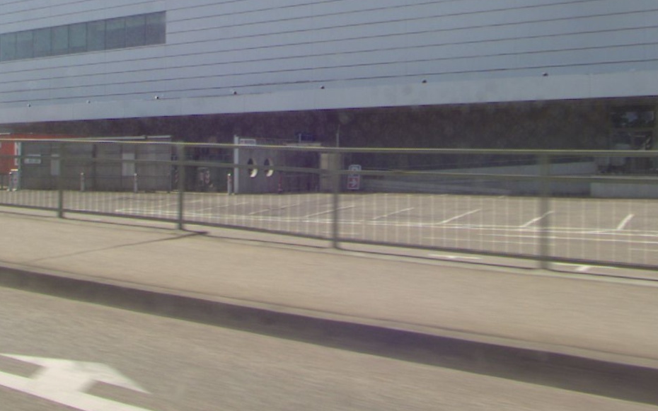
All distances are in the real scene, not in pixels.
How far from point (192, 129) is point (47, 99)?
1527cm

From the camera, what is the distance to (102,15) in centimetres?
5455

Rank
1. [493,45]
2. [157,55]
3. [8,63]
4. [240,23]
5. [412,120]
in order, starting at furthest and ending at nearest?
[8,63], [157,55], [240,23], [412,120], [493,45]

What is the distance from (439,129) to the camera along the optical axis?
43.5 m

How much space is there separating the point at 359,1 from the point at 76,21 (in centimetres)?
2584

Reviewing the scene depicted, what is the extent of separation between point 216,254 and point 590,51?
35.5 m

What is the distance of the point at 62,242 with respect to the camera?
8.61 metres

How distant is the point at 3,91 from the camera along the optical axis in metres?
60.1

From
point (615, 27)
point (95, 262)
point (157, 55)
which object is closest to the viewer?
point (95, 262)

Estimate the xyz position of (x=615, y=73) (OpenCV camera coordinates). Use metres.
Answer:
(15.50, -6.91, 38.33)

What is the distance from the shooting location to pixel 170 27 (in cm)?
5152

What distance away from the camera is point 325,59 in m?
45.9

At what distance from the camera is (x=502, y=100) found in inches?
1423

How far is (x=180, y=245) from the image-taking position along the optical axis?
881 cm

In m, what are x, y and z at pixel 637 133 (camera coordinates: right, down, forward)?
(16.58, -3.83, 38.56)

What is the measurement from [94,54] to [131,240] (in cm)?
5070

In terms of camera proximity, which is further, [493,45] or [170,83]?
[170,83]

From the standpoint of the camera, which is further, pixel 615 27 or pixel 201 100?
pixel 201 100

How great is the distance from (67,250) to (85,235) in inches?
44.9

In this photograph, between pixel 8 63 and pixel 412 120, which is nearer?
pixel 412 120

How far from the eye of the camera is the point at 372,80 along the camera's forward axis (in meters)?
44.5

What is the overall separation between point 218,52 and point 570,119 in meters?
24.4

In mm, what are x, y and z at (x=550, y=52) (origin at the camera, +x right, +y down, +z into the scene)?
(12497, -8351, 39695)
